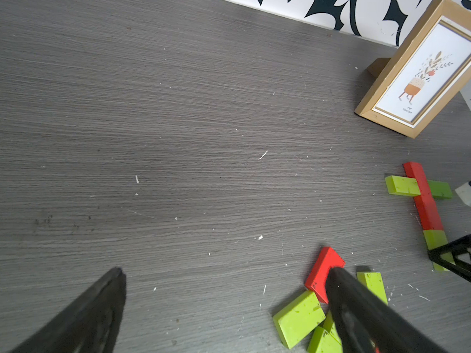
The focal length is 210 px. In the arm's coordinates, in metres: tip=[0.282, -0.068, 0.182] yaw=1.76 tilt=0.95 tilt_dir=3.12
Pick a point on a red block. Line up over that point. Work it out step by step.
Red block: pixel (328, 260)
Spot straight below the gripper: (181, 273)
Offset right in the image: about 0.192 m
Offset up in the image: about 0.015 m
Image right, in the arm's axes = (cos(yaw), sin(yaw)) = (cos(1.76), sin(1.76)) = (-0.188, 0.982)
Image up, in the arm's axes = (-sin(yaw), cos(yaw)) = (-0.982, -0.188)
Move = offset right * image right + offset up * image up = 0.192 * (-0.188, 0.982) + 0.015 * (-0.982, -0.188) = (-0.051, 0.186) m
New position = tip + move = (0.282, -0.068) + (-0.051, 0.186) = (0.231, 0.118) m
Length of the move = sqrt((-0.051)^2 + 0.186^2) = 0.193 m
Already lined up (within 0.02 m)? 0.193 >= 0.02, so no
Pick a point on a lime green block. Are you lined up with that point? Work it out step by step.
Lime green block: pixel (297, 320)
Spot straight below the gripper: (181, 273)
Offset right in the image: about 0.136 m
Offset up in the image: about -0.046 m
Image right, in the arm's axes = (cos(yaw), sin(yaw)) = (cos(1.76), sin(1.76)) = (-0.188, 0.982)
Image up, in the arm's axes = (-sin(yaw), cos(yaw)) = (-0.982, -0.188)
Move = offset right * image right + offset up * image up = 0.136 * (-0.188, 0.982) + (-0.046) * (-0.982, -0.188) = (0.020, 0.142) m
New position = tip + move = (0.282, -0.068) + (0.020, 0.142) = (0.302, 0.074) m
Length of the move = sqrt(0.020^2 + 0.142^2) = 0.143 m
Lined up (within 0.02 m)? 0.143 >= 0.02, so no
